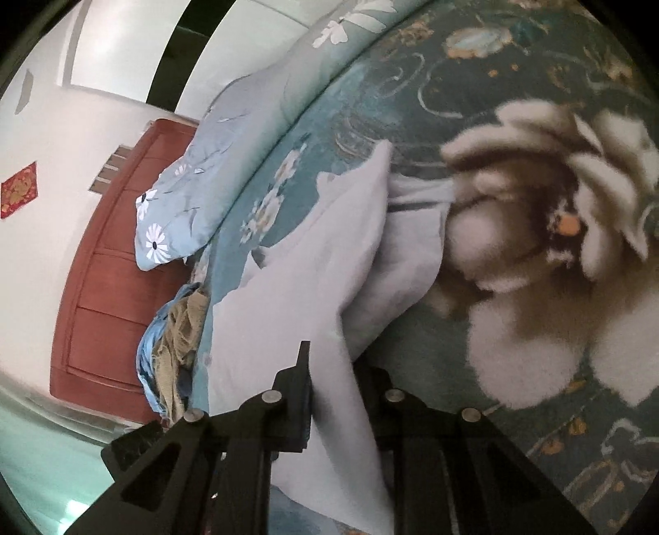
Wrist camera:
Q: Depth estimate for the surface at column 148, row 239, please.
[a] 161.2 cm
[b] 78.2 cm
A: [b]
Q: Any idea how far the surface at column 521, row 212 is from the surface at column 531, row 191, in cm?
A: 1.3 cm
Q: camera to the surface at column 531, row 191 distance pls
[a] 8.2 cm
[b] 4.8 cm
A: [a]
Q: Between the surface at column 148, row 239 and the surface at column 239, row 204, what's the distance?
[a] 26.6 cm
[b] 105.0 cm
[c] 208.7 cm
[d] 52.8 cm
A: [d]
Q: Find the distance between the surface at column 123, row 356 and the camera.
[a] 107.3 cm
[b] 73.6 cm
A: [b]
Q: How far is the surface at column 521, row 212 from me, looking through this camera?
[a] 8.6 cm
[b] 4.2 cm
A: [a]
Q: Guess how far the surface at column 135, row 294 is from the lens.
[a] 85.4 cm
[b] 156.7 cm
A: [a]
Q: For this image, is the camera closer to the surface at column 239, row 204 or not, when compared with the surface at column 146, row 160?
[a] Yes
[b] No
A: [a]
